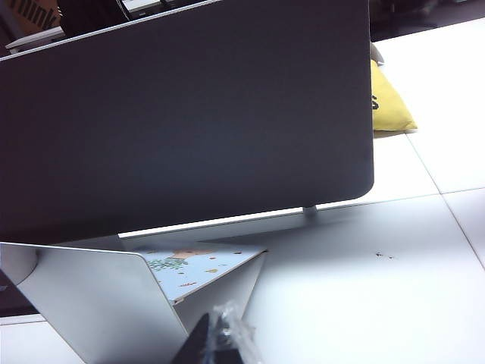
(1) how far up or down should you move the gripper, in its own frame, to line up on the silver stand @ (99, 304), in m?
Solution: 0.199 down
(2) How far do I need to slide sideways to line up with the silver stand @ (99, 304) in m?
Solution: 0.139 left
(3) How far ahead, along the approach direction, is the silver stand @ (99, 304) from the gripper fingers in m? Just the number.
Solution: 0.162
